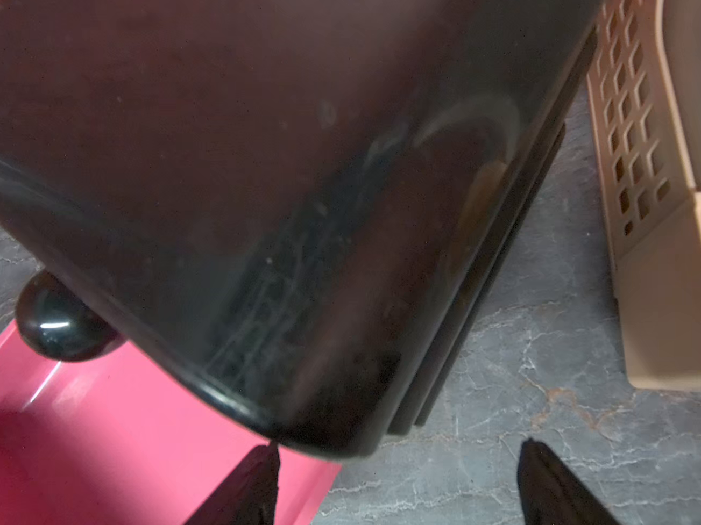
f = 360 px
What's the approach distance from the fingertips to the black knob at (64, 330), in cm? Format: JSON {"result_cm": 2.2}
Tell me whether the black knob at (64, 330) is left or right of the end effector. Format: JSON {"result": "left"}
